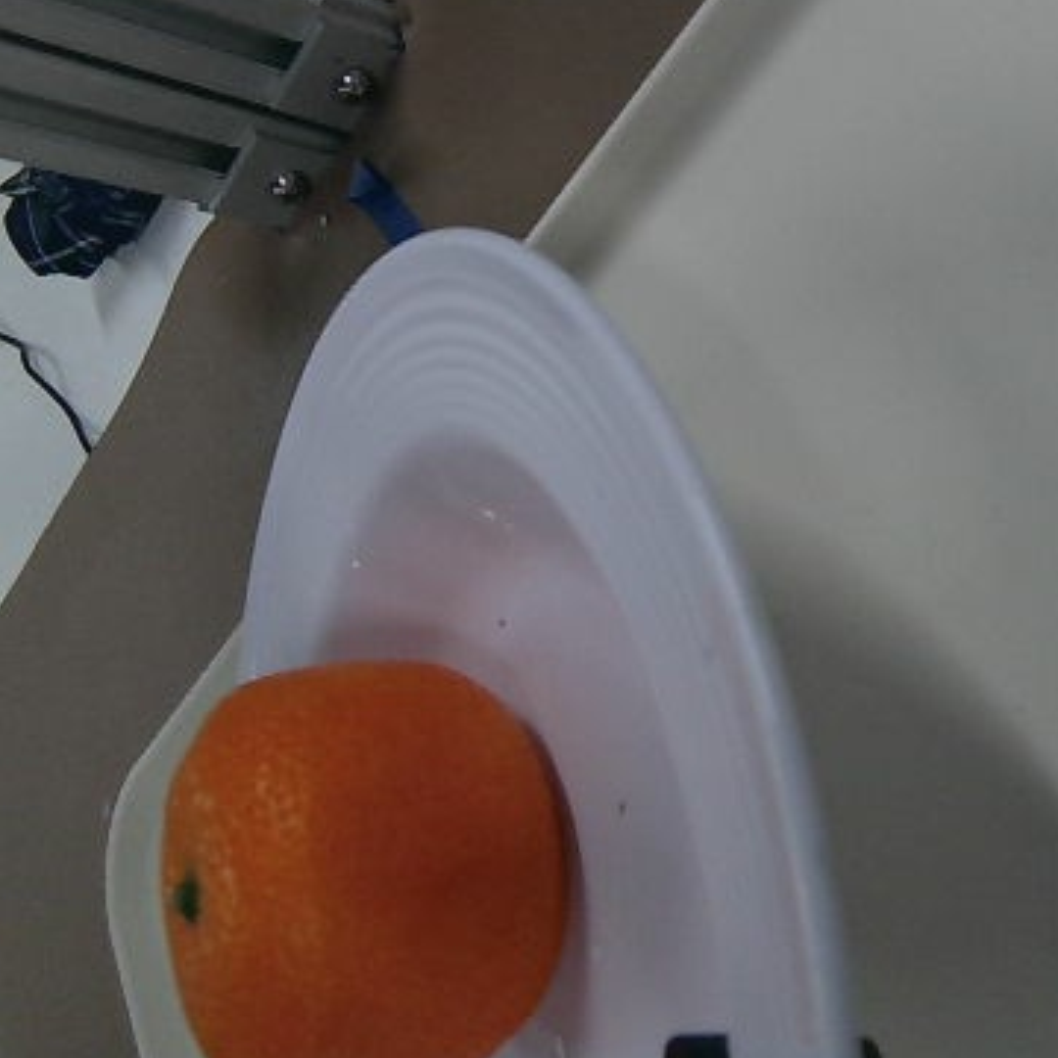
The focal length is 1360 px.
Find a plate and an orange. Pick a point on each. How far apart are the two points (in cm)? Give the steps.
Plate: at (489, 506), depth ≈ 20.6 cm
Orange: at (365, 874), depth ≈ 18.0 cm
Offset across the image ≈ 4.8 cm
Depth offset = 20.6 - 18.0 = 2.6 cm
Distance = √(offset across the image² + depth offset²) = √(4.8² + 2.6²) = 5.5 cm
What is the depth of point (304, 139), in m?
0.337
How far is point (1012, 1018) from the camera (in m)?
0.198
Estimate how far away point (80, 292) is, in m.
0.717
